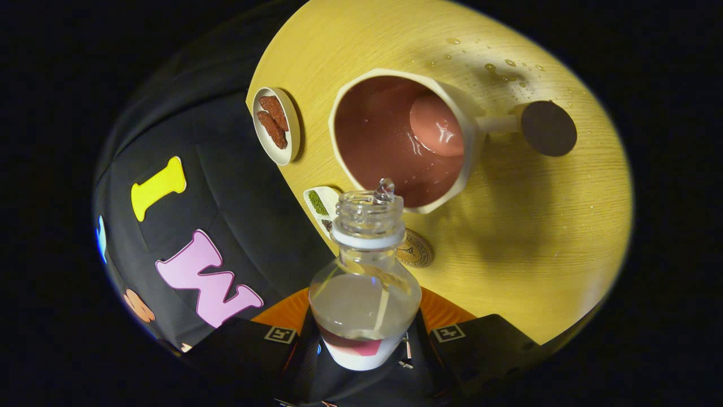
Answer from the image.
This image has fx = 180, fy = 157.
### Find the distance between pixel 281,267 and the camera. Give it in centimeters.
55.1 cm

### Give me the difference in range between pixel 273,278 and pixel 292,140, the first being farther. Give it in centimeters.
22.3 cm

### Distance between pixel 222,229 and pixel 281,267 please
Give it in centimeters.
24.8 cm

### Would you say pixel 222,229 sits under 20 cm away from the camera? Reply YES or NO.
NO

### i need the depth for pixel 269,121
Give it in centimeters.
32.5 cm

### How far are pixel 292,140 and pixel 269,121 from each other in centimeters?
11.3 cm

